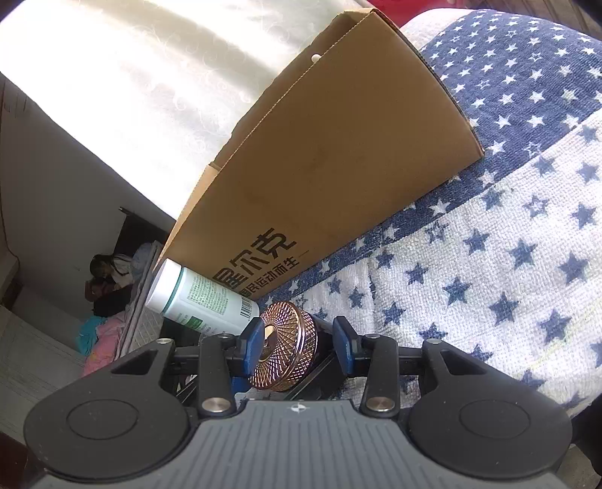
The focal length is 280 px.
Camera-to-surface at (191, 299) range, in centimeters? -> 22.9 cm
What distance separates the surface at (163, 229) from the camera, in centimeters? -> 215.3 cm
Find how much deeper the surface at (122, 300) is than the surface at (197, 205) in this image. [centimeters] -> 191.6 cm
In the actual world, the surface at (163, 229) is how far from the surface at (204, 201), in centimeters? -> 224.4 cm
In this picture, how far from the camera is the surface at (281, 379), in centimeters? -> 12.4 cm
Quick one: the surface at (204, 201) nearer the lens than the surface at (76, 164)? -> Yep
